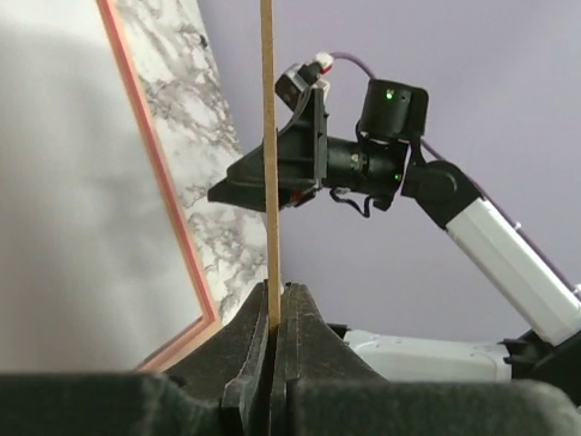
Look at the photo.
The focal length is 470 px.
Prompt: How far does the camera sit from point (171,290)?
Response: 54 centimetres

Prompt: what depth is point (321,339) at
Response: 9 centimetres

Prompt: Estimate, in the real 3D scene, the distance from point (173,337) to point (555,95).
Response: 69 centimetres

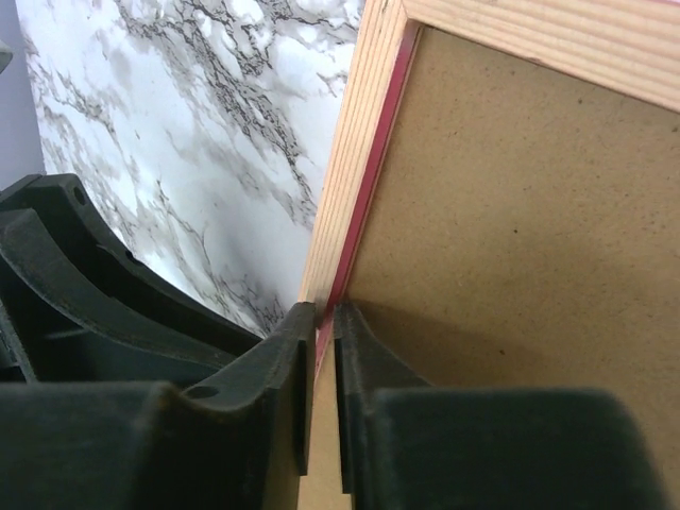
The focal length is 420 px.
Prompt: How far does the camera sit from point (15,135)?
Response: 45 centimetres

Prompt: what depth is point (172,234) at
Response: 27 centimetres

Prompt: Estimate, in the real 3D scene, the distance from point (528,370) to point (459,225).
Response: 4 centimetres

